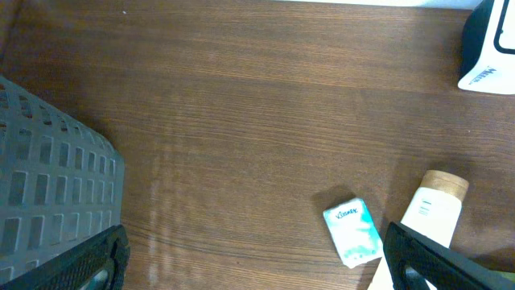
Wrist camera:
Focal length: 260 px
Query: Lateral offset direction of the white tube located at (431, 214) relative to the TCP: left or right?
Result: right
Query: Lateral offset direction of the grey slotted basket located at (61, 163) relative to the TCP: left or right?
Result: left
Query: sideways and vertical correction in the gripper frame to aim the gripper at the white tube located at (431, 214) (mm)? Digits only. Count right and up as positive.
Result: (214, -144)
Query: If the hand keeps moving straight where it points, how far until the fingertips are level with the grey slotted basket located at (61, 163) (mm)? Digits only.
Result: 153
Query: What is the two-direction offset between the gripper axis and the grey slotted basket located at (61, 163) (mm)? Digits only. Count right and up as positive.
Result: (-197, -58)
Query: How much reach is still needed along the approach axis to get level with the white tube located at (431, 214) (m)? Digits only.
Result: 0.179
